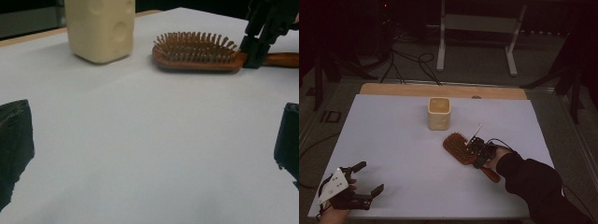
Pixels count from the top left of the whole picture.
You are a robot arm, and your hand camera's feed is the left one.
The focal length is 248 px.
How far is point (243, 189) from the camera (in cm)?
18.2
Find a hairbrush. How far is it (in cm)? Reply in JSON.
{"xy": [197, 52], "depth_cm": 35.1}
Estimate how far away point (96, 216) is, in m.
0.161
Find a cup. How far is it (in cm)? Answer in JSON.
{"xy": [100, 18], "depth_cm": 32.5}
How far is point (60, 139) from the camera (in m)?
0.225
